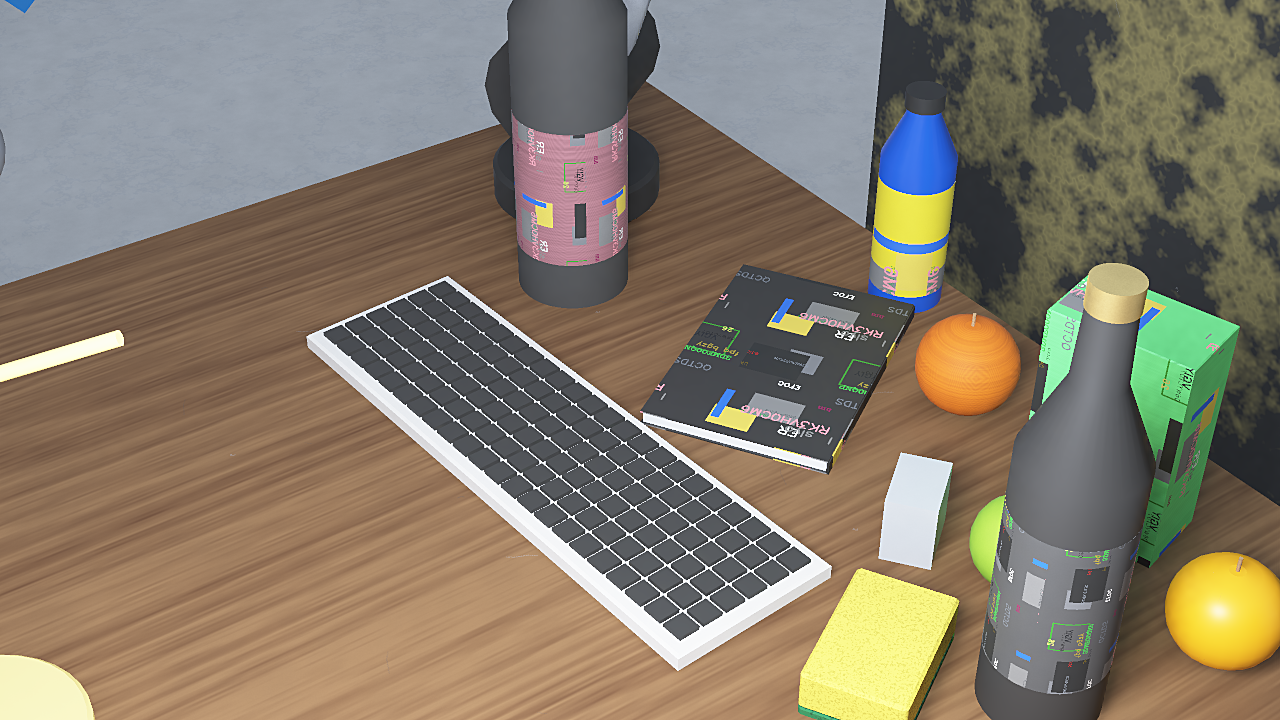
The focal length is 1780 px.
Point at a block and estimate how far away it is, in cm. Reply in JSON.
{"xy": [915, 511], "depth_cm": 114.1}
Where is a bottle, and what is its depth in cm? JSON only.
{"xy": [1071, 523], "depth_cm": 94.9}
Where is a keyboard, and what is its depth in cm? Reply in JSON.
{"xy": [572, 470], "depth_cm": 121.9}
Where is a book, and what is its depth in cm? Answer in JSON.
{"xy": [780, 368], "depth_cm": 132.3}
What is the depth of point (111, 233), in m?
3.049
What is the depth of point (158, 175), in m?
3.205
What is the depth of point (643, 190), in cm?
149.7
